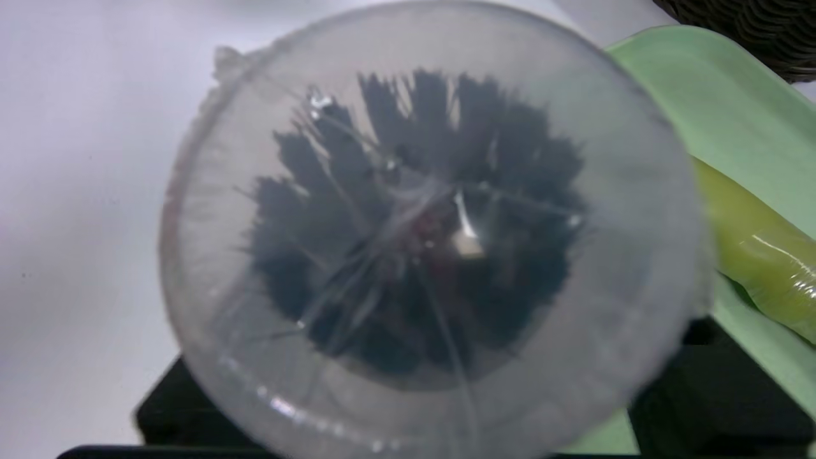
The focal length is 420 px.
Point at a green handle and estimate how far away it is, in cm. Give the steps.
Pixel: (759, 254)
Endpoints: (733, 280), (781, 215)
Size in the image = √((781 − 733)² + (280 − 215)²) = 81 px
True size ≈ 2.9 cm
Distance from the camera = focal length × true size / size in the image = 420 × 2.9 / 81 = 15.0 cm
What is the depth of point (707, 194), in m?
0.160
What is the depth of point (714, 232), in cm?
15.8
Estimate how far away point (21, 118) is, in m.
0.251
